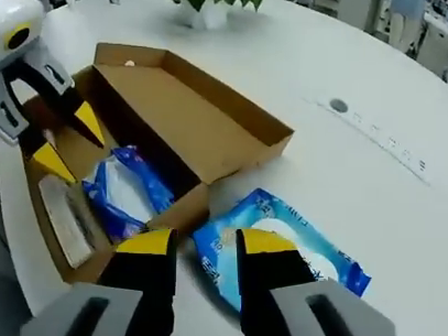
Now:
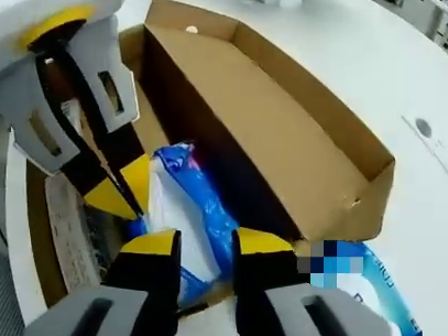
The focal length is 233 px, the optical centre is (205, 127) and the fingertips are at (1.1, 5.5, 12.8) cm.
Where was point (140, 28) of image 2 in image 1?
[90, 68]
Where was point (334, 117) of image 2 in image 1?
[239, 109]
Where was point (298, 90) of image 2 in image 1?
[214, 96]
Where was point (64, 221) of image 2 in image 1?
[56, 208]
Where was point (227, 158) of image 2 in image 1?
[154, 145]
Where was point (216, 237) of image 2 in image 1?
[154, 196]
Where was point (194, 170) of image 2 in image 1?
[139, 161]
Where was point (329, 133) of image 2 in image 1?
[237, 121]
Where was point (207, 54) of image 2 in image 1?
[142, 81]
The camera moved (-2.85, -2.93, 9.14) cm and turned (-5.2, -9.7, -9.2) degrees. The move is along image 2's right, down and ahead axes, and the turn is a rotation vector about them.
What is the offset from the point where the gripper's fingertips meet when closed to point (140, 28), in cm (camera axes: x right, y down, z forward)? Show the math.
Match in image 1: (90, 68)
Lens distortion: too large to triangulate
Depth ≈ 26.9 cm
Right of the camera ≈ -8.4 cm
Down from the camera ≈ -12.7 cm
Offset = (right, down, depth) − fingertips = (-8.4, -12.7, 26.9) − (1.1, 5.5, 12.8) = (-9.5, -18.2, 14.1) cm
Between the fingers? no
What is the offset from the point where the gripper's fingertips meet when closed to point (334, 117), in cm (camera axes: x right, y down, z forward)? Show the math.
Match in image 1: (239, 109)
Lens distortion: too large to triangulate
Depth ≈ 23.3 cm
Right of the camera ≈ 14.4 cm
Down from the camera ≈ -1.2 cm
Offset = (right, down, depth) − fingertips = (14.4, -1.2, 23.3) − (1.1, 5.5, 12.8) = (13.3, -6.7, 10.5) cm
Between the fingers? no
